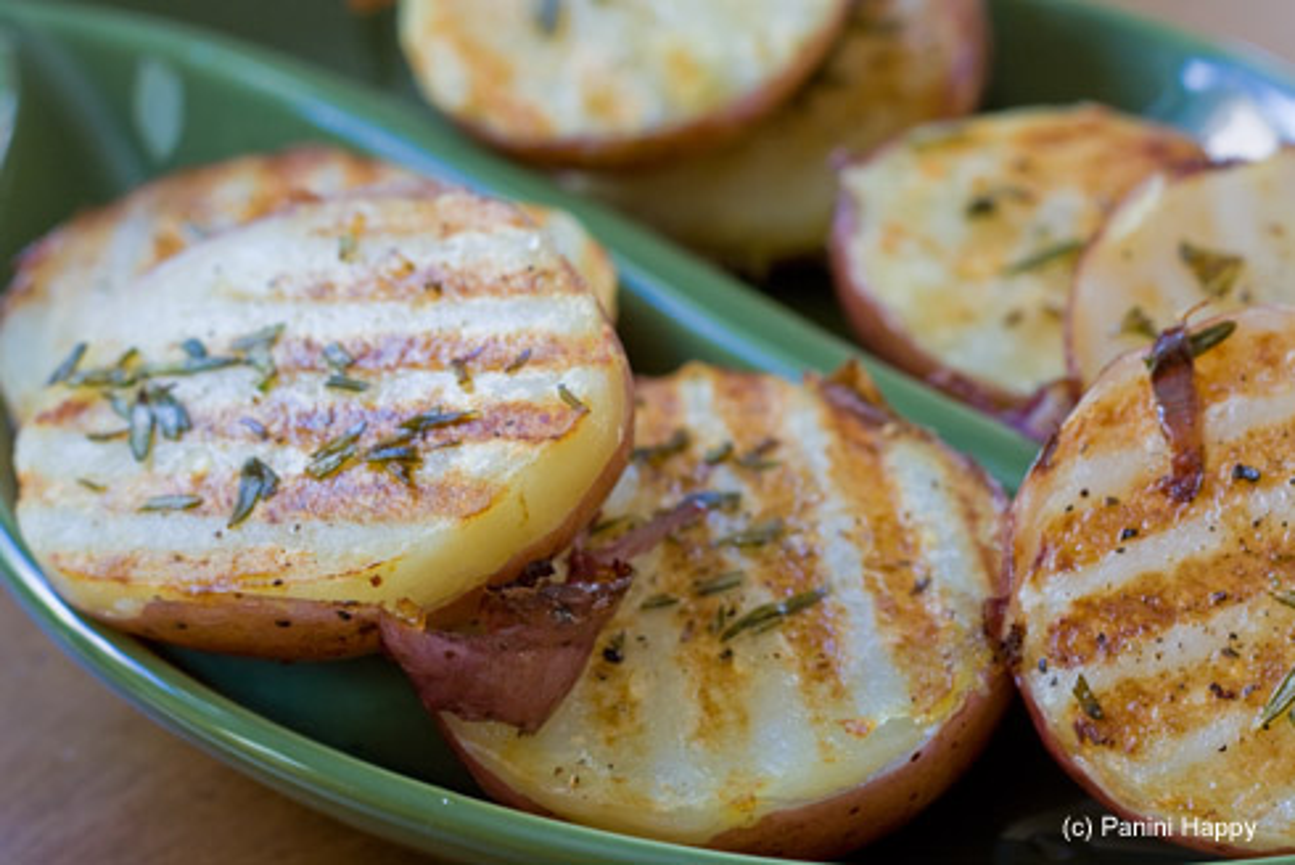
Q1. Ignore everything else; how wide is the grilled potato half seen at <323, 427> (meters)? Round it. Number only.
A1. 0.04

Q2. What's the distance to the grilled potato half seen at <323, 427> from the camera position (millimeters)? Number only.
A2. 230

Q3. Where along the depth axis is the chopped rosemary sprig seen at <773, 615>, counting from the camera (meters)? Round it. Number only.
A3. 0.23

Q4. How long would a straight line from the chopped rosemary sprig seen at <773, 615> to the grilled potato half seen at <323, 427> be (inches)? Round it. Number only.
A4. 2

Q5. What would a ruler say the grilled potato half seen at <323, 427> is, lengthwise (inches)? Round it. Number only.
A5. 2

